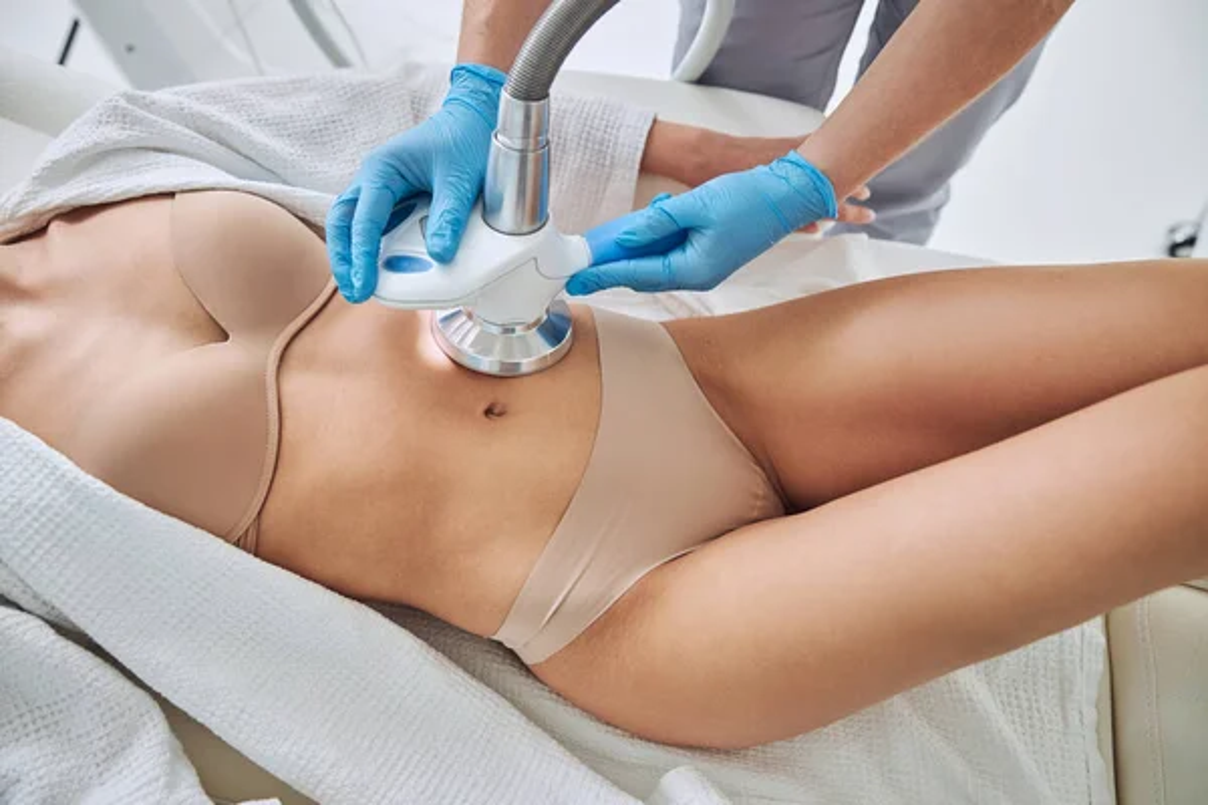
> Estimate the true distance between the massage handpiece at pixel <494, 288> and the blue nitrile glove at pixel <715, 228>.
[a] 31.7 cm
[b] 6.2 cm
[c] 18.4 cm
[d] 10.6 cm
[c]
> If I'm looking through this camera, how far away is the massage handpiece?
[a] 164.3 cm
[b] 280.0 cm
[c] 477.0 cm
[d] 96.4 cm
[d]
